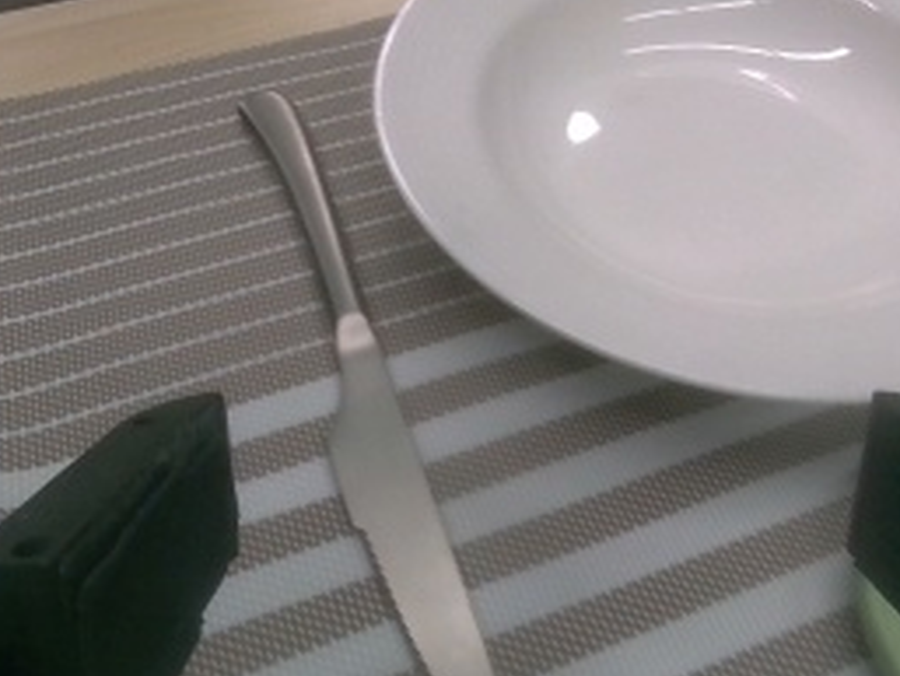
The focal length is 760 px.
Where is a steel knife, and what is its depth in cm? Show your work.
Position in the image: (400, 488)
Edge pixels: (333, 468), (413, 441)
Span in the image = sqrt((413 - 333)^2 + (468 - 441)^2) = 84 px
Actual span: about 2.1 cm
Depth = focal length * actual span / span in the image = 760 * 2.1 / 84 = 19.0 cm
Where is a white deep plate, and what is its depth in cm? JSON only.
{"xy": [754, 148], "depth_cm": 24.2}
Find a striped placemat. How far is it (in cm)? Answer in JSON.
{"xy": [127, 260], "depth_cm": 22.5}
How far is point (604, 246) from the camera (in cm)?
21.9
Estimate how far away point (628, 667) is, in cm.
16.4
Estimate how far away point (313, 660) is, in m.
0.164
